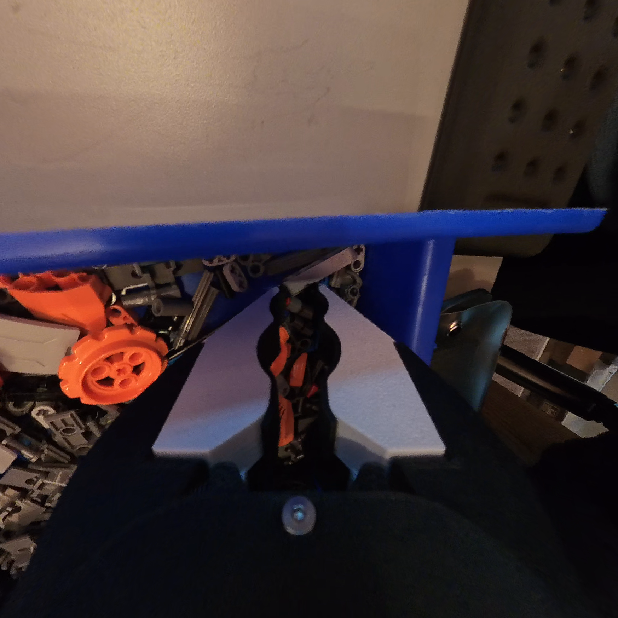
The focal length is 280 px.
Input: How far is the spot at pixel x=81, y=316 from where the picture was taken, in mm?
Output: The depth is 110 millimetres.
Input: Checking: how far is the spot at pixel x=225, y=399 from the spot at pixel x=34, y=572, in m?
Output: roughly 0.042 metres
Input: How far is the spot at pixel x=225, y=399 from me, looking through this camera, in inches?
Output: Estimated at 2.9 inches.
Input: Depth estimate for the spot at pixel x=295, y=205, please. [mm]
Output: The depth is 145 millimetres.
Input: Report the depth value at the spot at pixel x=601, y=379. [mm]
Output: Close to 1443 millimetres.
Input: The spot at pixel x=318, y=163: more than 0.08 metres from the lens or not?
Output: yes
